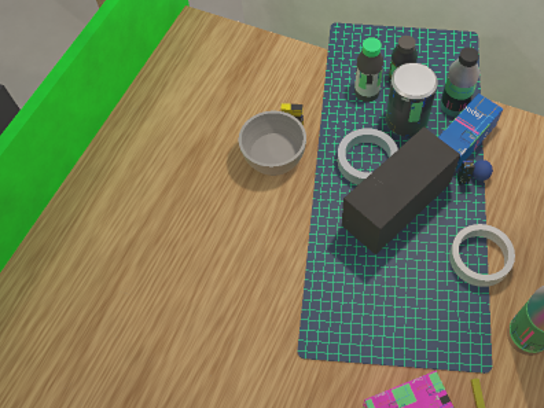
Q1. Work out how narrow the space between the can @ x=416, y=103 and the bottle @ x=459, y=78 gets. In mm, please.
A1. 31

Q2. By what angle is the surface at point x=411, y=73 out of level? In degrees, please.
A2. 0

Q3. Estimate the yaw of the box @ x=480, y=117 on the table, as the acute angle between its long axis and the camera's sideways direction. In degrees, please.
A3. 48

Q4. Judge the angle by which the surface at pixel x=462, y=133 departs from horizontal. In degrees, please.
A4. 0

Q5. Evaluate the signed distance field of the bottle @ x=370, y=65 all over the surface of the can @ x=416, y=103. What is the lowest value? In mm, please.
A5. 33

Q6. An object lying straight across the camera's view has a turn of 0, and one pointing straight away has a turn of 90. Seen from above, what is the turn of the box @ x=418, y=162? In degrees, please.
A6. 43

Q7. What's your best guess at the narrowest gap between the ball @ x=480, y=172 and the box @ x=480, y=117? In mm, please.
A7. 18

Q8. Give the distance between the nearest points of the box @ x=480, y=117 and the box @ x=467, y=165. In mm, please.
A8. 10

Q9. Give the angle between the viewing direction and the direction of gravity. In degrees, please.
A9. 30

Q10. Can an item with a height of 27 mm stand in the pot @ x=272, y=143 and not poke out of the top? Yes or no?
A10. yes

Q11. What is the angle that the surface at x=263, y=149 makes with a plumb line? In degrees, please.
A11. 90

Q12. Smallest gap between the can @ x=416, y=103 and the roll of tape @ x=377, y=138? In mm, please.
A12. 23

